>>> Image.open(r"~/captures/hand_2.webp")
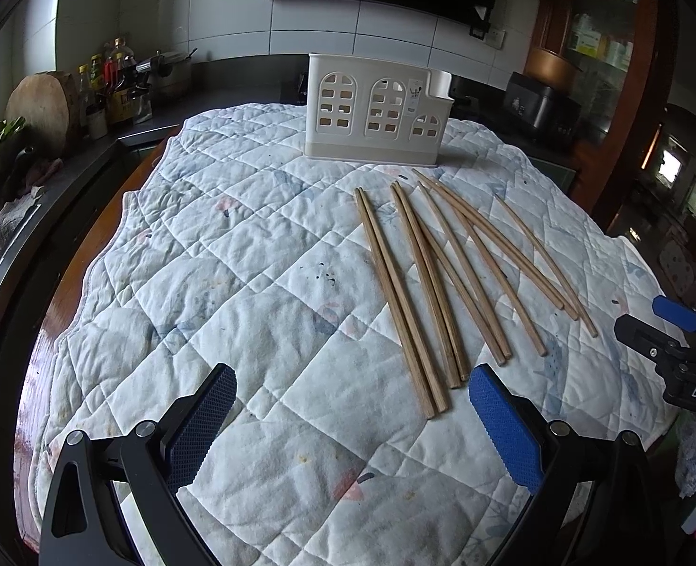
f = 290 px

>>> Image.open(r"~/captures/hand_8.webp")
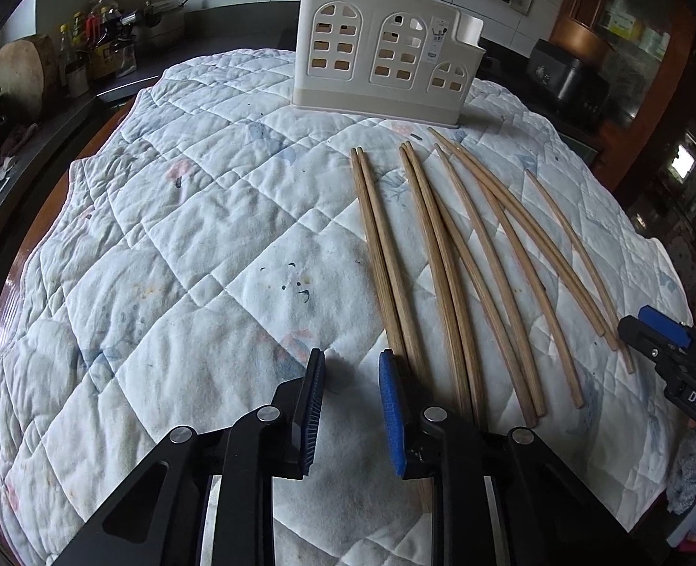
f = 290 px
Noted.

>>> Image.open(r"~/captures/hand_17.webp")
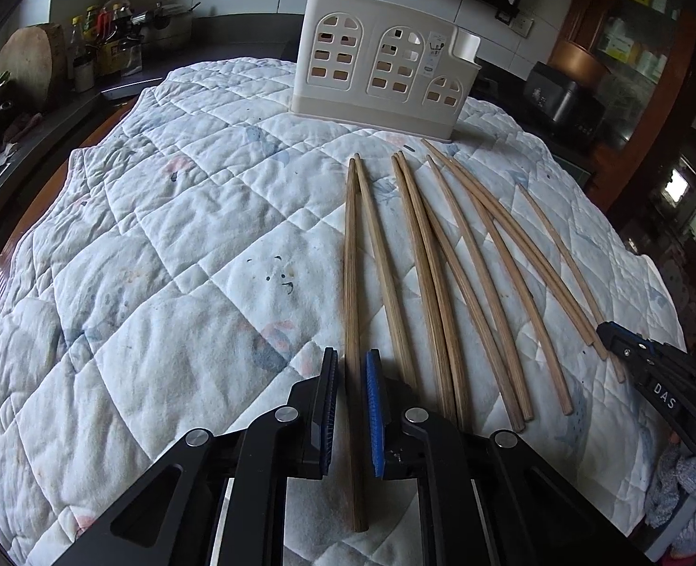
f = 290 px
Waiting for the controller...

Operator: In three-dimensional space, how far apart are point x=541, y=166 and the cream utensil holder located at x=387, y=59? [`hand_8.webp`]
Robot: 23.2 cm
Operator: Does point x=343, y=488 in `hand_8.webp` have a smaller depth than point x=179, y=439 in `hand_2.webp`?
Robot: no
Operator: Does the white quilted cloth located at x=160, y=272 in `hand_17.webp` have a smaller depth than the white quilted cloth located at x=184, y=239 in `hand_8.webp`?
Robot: yes
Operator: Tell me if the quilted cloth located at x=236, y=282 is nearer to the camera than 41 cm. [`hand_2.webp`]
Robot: yes
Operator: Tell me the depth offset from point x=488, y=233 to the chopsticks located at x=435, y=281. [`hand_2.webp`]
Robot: -6.2 cm
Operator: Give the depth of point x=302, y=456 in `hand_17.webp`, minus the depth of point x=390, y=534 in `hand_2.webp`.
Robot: -4.1 cm
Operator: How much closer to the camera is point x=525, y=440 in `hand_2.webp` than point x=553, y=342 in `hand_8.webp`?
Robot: 9.0 cm
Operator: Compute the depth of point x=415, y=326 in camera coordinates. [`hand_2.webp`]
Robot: 19.5 cm
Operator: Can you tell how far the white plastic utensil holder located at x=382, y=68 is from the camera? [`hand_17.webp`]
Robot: 23.5 cm
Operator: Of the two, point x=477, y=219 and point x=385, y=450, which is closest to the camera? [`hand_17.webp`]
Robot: point x=385, y=450
